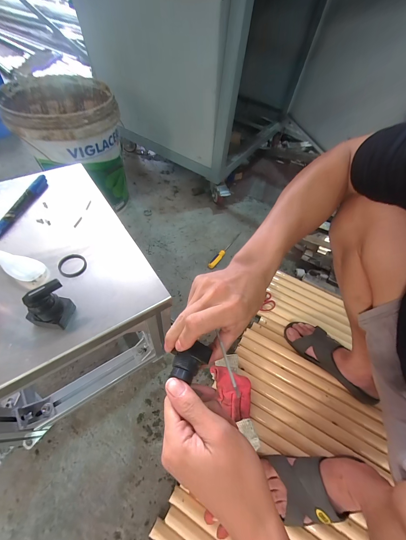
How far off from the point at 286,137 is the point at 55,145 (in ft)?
4.45

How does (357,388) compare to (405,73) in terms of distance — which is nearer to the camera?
(357,388)

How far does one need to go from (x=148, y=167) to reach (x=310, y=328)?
0.98m

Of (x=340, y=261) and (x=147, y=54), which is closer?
(x=340, y=261)

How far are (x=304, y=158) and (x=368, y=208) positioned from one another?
1066 mm

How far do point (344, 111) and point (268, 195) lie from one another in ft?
1.98

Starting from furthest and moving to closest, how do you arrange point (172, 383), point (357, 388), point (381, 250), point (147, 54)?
point (147, 54), point (357, 388), point (381, 250), point (172, 383)

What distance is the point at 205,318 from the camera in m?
0.19

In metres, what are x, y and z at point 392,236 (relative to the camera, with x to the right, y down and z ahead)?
(0.255, -0.043, 0.300)

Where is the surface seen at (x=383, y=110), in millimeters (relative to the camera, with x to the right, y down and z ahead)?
(933, -820, 1208)

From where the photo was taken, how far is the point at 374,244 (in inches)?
12.49

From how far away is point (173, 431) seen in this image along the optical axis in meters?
0.17

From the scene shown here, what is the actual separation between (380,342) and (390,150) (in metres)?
0.28

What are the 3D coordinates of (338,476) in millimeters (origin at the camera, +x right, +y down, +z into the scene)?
(235, 362, 354)

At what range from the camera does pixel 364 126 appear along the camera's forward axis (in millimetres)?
1243

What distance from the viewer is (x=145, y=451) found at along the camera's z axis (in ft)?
1.45

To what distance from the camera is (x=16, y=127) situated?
1.849 ft

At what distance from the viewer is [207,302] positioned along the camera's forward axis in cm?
20.6

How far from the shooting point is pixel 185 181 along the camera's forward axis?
3.427ft

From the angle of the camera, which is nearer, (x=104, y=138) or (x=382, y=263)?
(x=382, y=263)

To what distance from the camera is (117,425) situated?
461mm

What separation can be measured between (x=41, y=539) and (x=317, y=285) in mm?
904

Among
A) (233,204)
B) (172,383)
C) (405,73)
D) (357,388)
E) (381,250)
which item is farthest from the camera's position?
(405,73)
